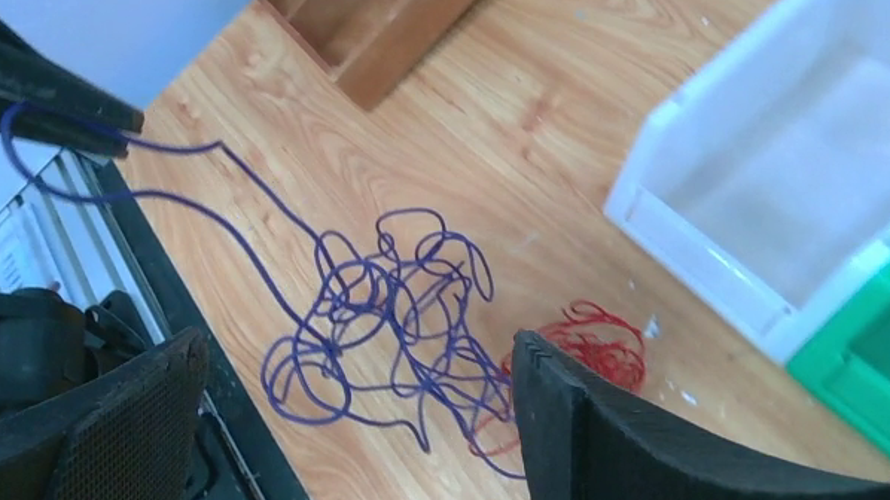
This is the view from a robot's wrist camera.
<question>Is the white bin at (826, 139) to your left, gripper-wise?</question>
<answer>nope</answer>
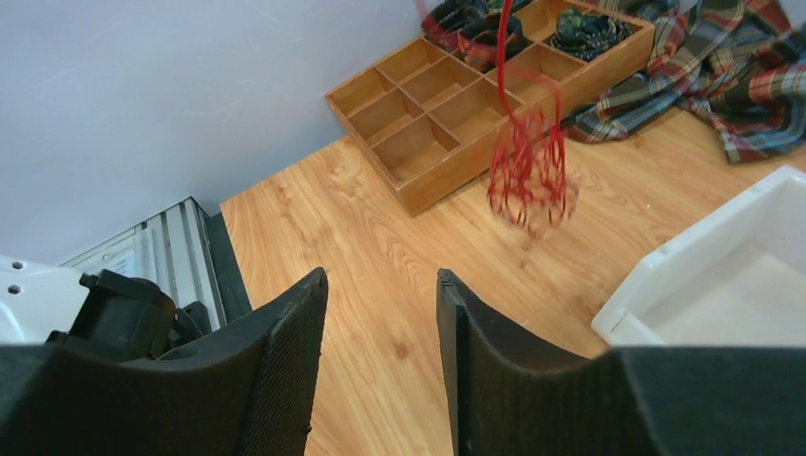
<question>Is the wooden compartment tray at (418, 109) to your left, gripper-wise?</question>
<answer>nope</answer>
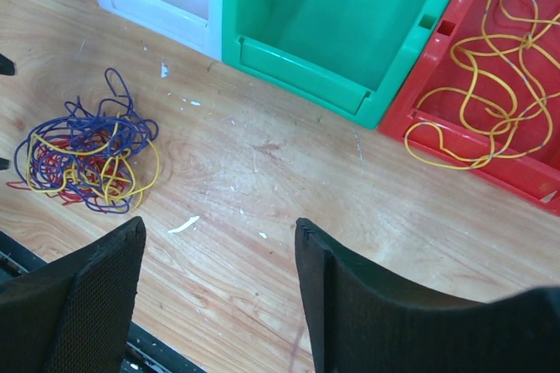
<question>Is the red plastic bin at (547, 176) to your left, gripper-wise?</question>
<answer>nope</answer>
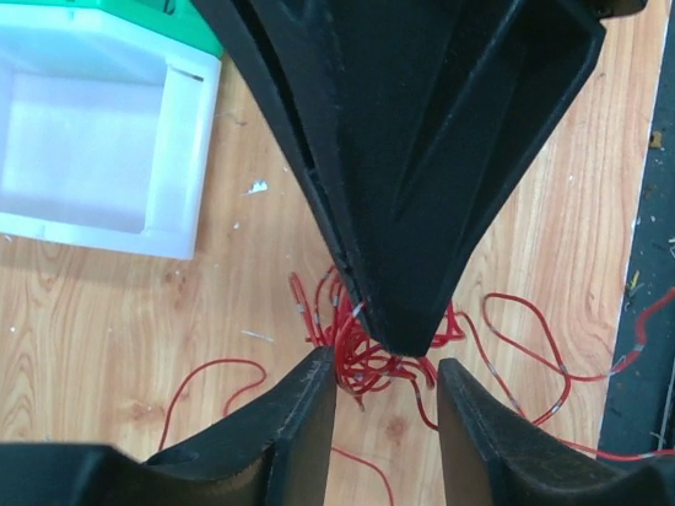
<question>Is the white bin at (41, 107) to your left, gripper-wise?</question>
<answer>yep</answer>
